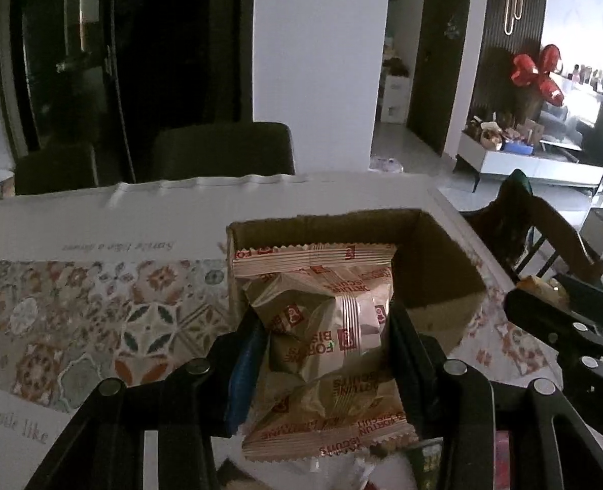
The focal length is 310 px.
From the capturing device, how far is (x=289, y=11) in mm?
1042

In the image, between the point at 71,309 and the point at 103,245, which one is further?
the point at 103,245

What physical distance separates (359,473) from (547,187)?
321.9cm

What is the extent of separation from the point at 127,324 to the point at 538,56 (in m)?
3.154

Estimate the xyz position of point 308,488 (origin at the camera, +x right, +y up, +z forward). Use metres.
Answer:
(0.001, -0.243, 0.241)

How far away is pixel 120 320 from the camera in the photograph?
39.2 cm

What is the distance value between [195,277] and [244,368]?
1.358 ft

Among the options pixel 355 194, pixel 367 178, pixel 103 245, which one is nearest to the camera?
pixel 103 245

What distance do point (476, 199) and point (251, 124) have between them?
6.594ft

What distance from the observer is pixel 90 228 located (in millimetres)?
558

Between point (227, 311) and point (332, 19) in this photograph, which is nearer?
point (227, 311)

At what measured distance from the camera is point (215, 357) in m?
0.083

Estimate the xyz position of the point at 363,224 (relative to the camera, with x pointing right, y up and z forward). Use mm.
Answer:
(70, 23, 350)

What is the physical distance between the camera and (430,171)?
2446 mm

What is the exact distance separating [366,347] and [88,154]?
2.880 ft

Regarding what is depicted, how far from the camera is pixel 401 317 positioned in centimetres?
10.3

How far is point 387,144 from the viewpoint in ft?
9.412

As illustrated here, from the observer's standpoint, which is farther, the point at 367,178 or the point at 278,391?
the point at 367,178

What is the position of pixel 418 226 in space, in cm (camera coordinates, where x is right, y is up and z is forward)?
(14.3, 2.2, 36.2)

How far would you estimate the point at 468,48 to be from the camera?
191.6 cm

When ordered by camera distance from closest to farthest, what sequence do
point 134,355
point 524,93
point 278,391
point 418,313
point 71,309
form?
point 278,391 → point 418,313 → point 134,355 → point 71,309 → point 524,93

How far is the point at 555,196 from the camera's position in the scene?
2184 mm

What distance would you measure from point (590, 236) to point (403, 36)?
3081 mm
